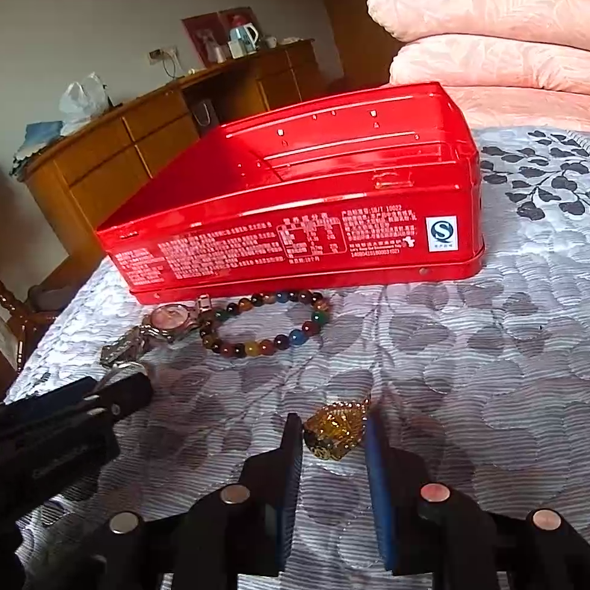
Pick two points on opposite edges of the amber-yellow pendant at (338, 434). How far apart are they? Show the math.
True span ~ 2.1 cm
Opposite edges: (334, 402), (341, 459)
Span in pixels = sqrt((341 - 334)**2 + (459 - 402)**2) = 57 px
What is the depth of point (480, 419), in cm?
13.3
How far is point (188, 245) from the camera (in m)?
0.204
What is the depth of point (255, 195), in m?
0.173
